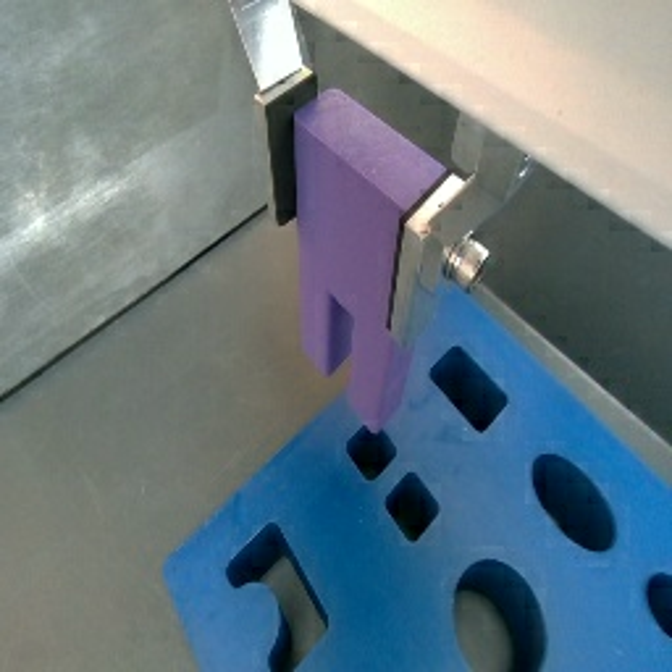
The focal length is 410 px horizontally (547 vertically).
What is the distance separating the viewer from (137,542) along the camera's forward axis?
0.267 m

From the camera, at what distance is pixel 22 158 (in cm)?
32.6

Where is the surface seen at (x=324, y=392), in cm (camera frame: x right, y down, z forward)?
(-0.3, 3.2, 31.3)

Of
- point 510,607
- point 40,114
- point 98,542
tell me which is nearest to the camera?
point 510,607

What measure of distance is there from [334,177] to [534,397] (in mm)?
182

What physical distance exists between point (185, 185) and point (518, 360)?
0.998 ft

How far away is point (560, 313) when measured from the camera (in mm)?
316

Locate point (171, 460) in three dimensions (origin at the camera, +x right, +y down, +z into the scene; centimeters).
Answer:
(-11.2, 6.7, 29.3)

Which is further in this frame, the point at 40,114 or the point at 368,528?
the point at 40,114

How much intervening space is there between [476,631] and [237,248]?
301 mm

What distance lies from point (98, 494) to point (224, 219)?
0.687ft

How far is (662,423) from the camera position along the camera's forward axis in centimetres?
28.1

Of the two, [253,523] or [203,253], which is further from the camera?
[203,253]

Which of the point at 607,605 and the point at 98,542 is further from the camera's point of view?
the point at 98,542

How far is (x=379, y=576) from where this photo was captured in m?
0.205

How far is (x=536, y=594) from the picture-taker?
19.7 centimetres

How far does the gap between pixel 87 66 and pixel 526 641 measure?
44.6cm

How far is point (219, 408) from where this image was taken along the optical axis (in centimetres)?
31.1

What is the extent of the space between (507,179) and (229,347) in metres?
0.274

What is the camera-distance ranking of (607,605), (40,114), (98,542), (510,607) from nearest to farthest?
(607,605), (510,607), (98,542), (40,114)

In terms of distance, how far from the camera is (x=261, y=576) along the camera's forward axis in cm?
25.1

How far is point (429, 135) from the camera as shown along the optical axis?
0.360 m

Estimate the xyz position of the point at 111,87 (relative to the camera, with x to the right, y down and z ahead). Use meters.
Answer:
(-0.189, -0.163, 0.354)
